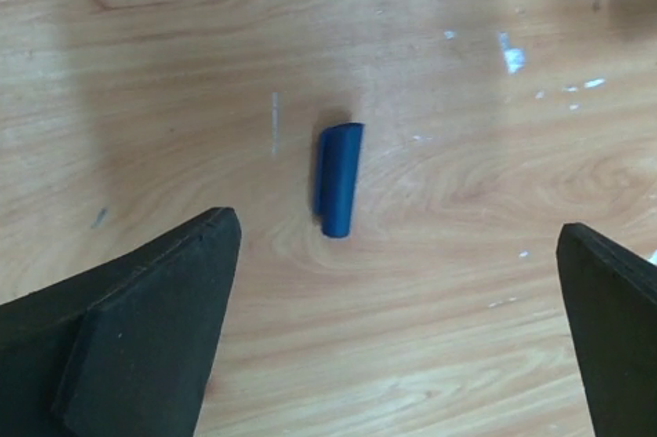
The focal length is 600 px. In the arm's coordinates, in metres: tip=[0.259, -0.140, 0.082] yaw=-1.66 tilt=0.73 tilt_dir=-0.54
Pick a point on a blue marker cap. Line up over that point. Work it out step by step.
Blue marker cap: at (338, 175)
Where the gripper would land: (330, 166)
Offset right in the image ≈ 0.002 m
Offset up in the image ≈ -0.003 m
Image right, in the arm's axes = (cos(yaw), sin(yaw)) = (cos(-1.66), sin(-1.66)) = (-0.089, -0.996)
Image up, in the arm's axes = (-sin(yaw), cos(yaw)) = (0.996, -0.089)
Move = offset right × image right + offset up × image up = 0.002 × (-0.089, -0.996) + (-0.003) × (0.996, -0.089) = (-0.003, -0.002) m
New position = tip + move = (0.259, -0.140) + (-0.003, -0.002) = (0.256, -0.142) m
Distance to move = √((-0.003)² + (-0.002)²) = 0.004 m
Lined up before the move (within 0.02 m)? 0.004 < 0.02, so yes
